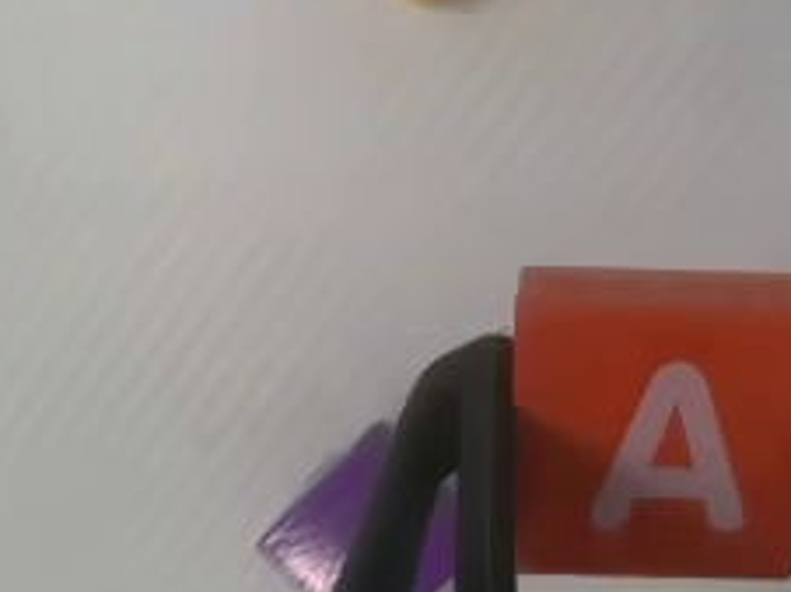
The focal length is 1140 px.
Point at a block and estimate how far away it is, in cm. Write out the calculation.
Position in the image: (666, 467)
Opposite edges: (665, 577), (673, 272)
Span in pixels = sqrt((673 - 665)**2 + (577 - 272)**2) = 305 px
True span ~ 3.2 cm
Depth = focal length * true span / span in pixels = 1140 * 3.2 / 305 = 12.0 cm
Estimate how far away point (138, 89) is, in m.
0.204
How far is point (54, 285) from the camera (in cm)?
21.5
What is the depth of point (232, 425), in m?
0.221
